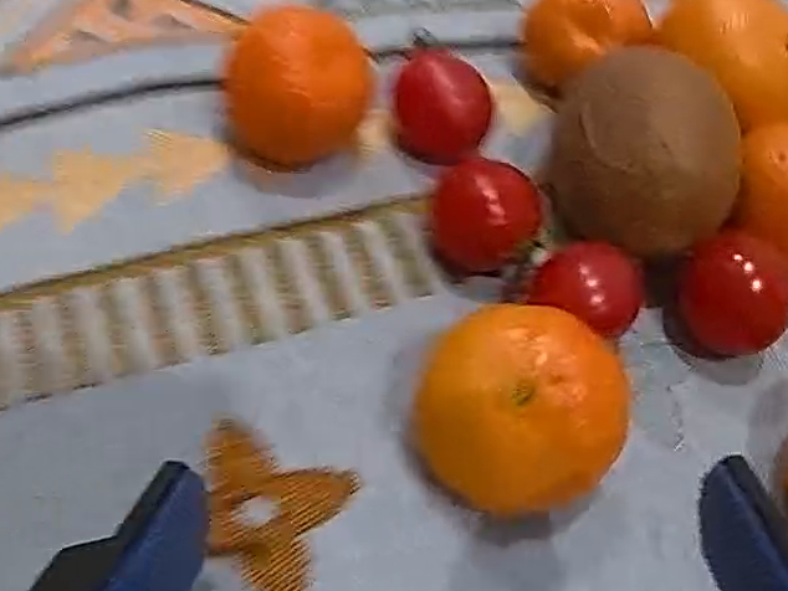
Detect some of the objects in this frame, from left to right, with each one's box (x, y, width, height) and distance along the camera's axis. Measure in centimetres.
- red cherry tomato: [392, 47, 103, 117]; 20.5 cm
- red cherry tomato: [430, 158, 112, 115]; 18.1 cm
- red cherry tomato: [526, 242, 118, 98]; 17.5 cm
- brown kiwi: [549, 47, 192, 212]; 18.6 cm

